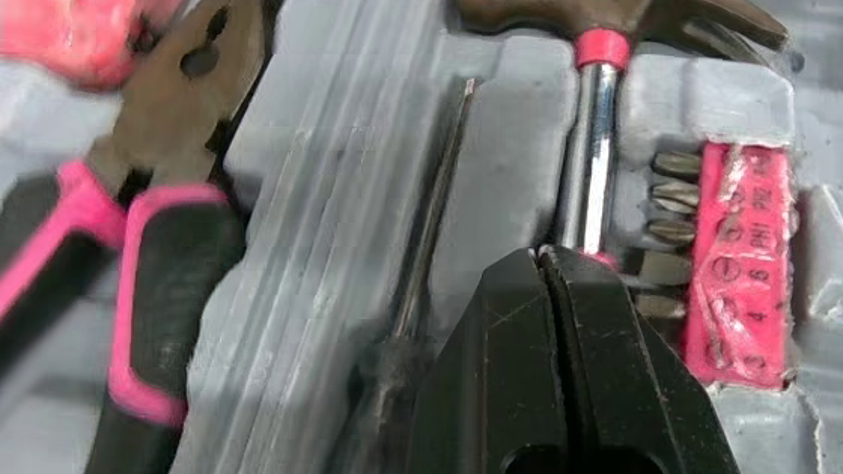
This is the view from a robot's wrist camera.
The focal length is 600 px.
1. The red bit holder at pixel [738, 321] and the hammer: which one is nearer to the camera? Reply in plain English.
Of the two, the red bit holder at pixel [738, 321] and the hammer, the one nearest the camera is the red bit holder.
2. Is the width of the red bit holder at pixel [738, 321] above 3.2 cm?
nope
